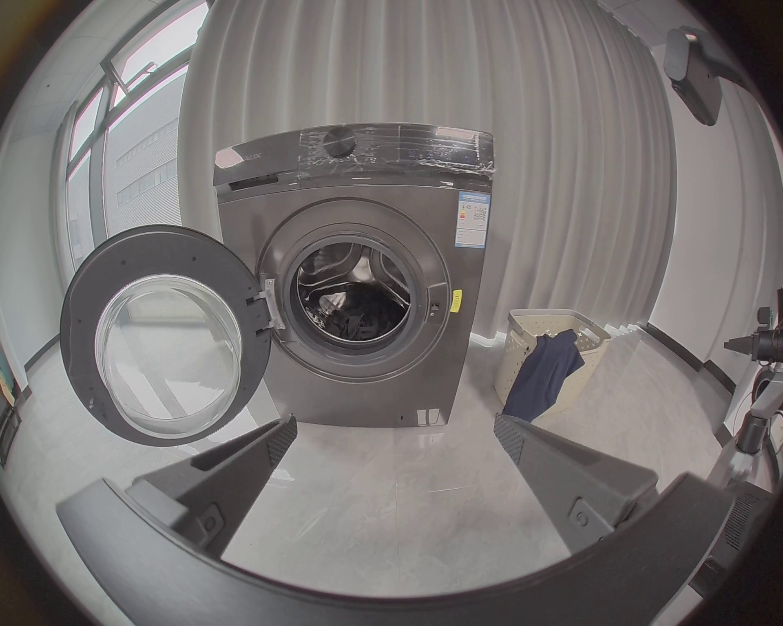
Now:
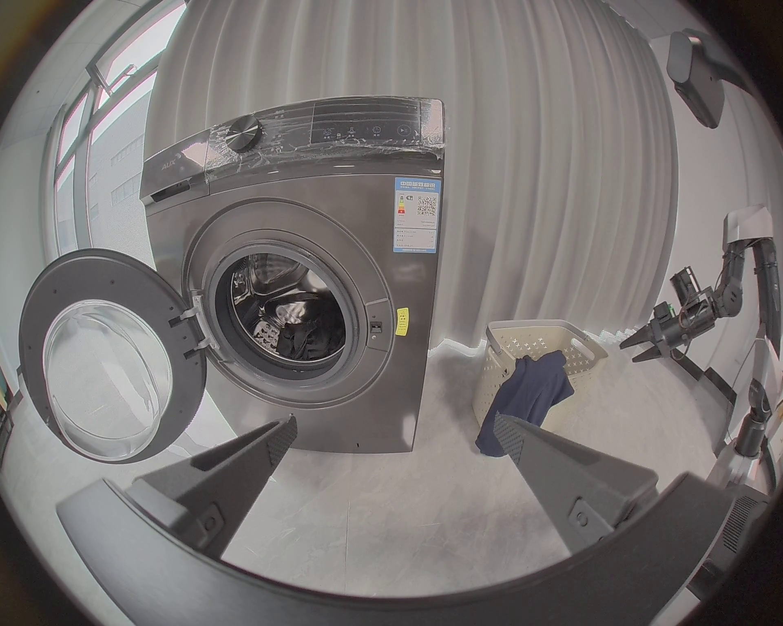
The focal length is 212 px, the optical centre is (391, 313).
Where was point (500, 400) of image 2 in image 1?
[522, 375]
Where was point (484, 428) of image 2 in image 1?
[509, 402]
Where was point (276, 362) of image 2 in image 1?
[334, 342]
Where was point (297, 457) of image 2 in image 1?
[342, 434]
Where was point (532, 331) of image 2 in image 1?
[546, 319]
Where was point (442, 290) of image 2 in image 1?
hidden
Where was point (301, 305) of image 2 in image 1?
[342, 295]
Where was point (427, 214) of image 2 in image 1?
[480, 219]
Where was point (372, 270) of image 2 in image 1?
[437, 260]
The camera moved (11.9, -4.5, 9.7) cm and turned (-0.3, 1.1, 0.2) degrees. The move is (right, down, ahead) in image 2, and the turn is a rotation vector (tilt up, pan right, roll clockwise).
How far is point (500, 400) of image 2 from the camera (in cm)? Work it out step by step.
Match in image 1: (522, 375)
Lens distortion: too large to triangulate
Depth ≈ 48.6 cm
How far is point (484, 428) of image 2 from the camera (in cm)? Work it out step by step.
Match in image 1: (509, 402)
Lens distortion: too large to triangulate
Depth ≈ 54.1 cm
